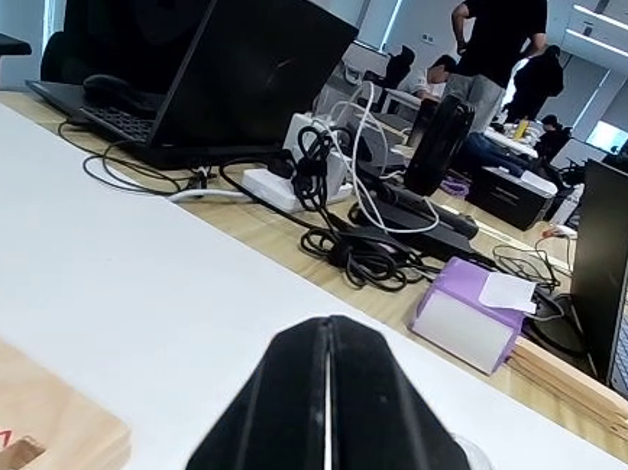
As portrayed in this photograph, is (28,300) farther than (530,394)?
No

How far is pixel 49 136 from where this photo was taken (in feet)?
1.813

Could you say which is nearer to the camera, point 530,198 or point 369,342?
point 369,342

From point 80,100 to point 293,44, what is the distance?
0.314 metres

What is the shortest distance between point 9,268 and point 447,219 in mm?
690

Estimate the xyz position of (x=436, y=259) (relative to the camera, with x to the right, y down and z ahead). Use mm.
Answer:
(194, 39, 690)

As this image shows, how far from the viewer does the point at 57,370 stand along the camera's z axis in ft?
0.851

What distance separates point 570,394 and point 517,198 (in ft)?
2.567

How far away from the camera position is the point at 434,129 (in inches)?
40.09

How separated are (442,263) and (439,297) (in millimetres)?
248

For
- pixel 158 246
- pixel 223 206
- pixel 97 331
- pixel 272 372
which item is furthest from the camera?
pixel 223 206

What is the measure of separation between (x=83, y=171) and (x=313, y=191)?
0.953 ft

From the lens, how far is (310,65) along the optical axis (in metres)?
0.753

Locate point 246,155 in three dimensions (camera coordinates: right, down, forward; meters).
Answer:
(-0.111, -0.129, 0.758)

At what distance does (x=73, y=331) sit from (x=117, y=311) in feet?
0.118

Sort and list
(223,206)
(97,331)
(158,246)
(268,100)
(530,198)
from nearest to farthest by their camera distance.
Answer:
(97,331)
(158,246)
(223,206)
(268,100)
(530,198)

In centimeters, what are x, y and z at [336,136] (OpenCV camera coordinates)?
(3.4, -14.3, 67.5)

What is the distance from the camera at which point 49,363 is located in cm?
26.2

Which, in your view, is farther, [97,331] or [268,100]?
[268,100]

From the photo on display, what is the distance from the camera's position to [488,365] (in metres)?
0.431

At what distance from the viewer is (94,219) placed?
425 mm

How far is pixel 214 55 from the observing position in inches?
22.38

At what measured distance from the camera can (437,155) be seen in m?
1.021
